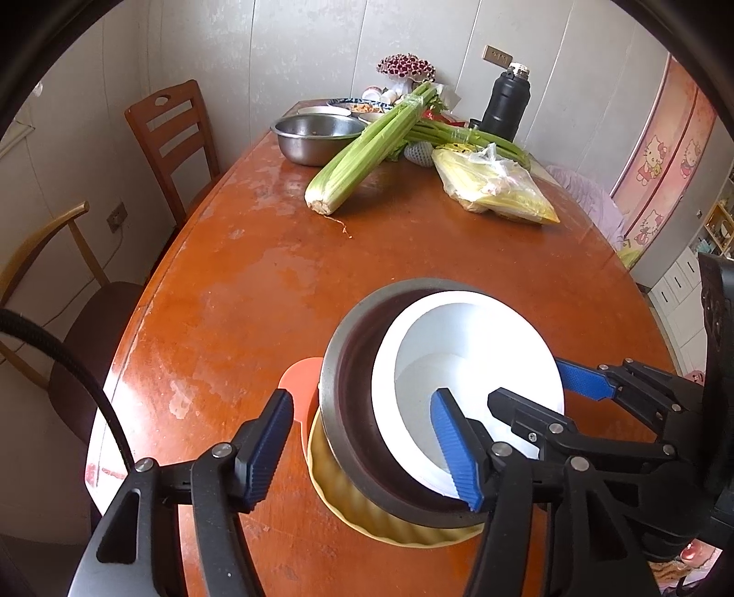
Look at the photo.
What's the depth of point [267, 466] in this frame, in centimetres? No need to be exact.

8 cm, roughly.

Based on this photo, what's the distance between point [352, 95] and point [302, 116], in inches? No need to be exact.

24 in

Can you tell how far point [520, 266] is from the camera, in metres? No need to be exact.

Approximately 0.33 m.

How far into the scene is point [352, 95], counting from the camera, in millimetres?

807 mm.

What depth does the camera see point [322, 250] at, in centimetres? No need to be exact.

The camera is 29 cm from point [322, 250].

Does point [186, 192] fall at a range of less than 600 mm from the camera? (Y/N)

N.

